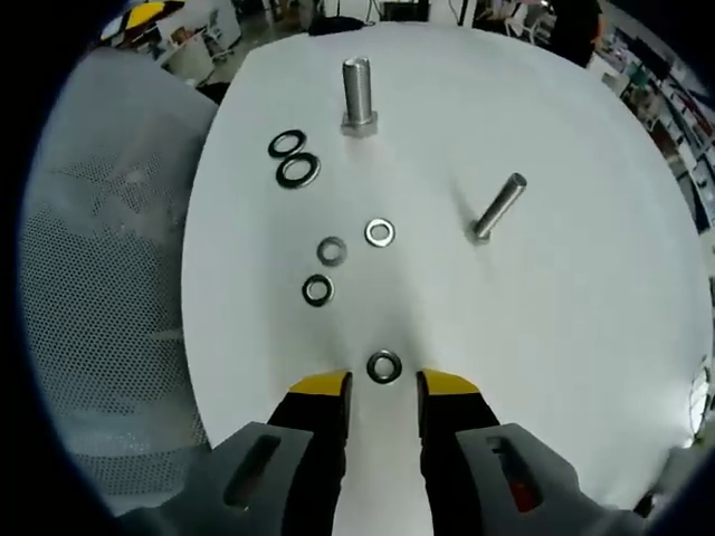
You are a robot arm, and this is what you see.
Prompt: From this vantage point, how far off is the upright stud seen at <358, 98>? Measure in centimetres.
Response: 14.0 centimetres

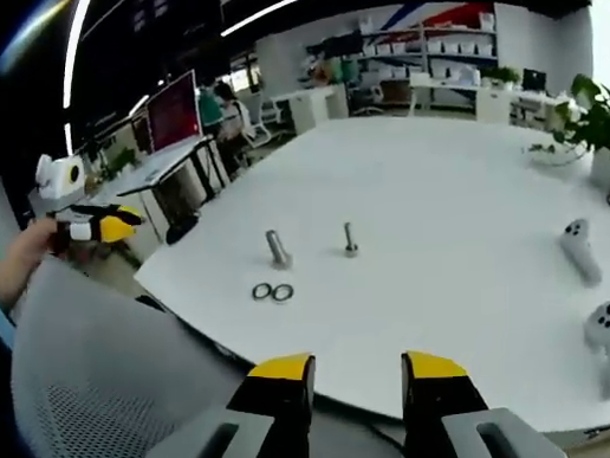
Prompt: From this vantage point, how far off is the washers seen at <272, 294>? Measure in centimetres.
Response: 37.5 centimetres

